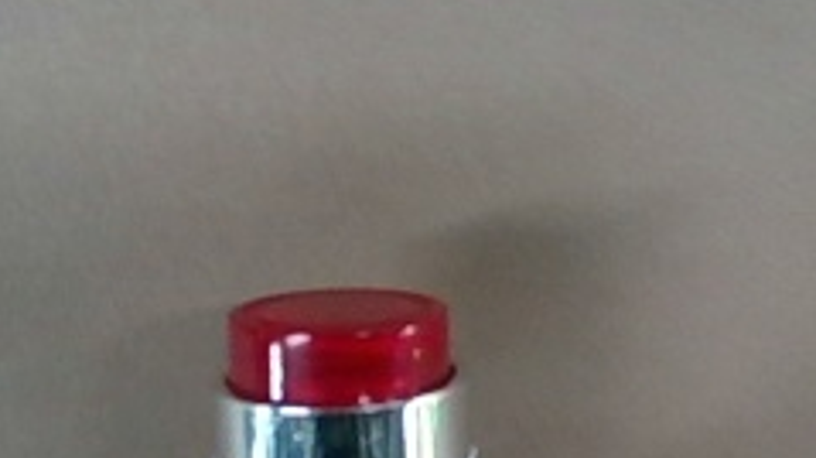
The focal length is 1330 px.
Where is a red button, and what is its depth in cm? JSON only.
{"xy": [315, 346], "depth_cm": 13.5}
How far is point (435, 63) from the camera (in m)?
0.164
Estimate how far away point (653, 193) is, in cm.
16.8
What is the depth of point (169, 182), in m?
0.167
